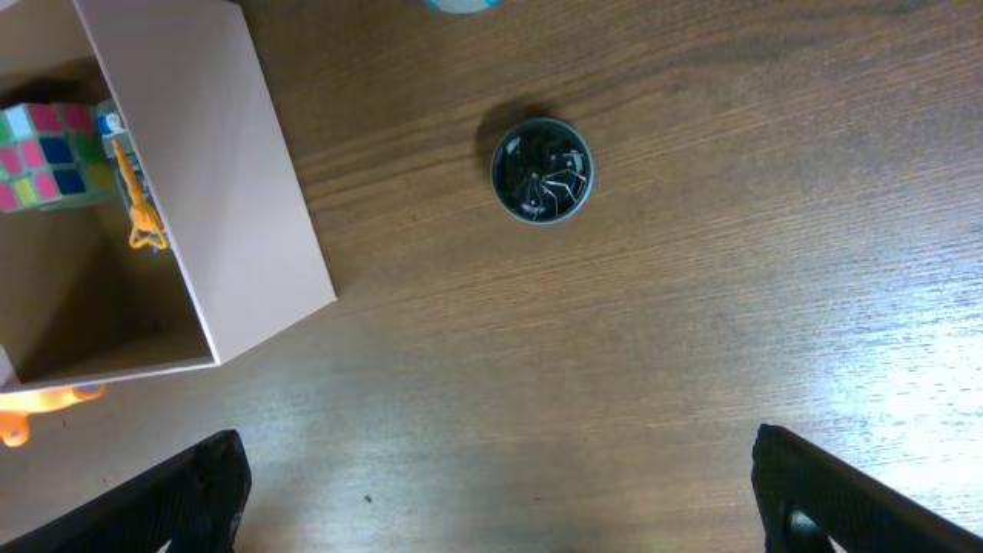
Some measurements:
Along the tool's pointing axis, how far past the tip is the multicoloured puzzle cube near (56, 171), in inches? about 9.1 in
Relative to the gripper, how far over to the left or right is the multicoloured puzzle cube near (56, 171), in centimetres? left: 27.0 cm
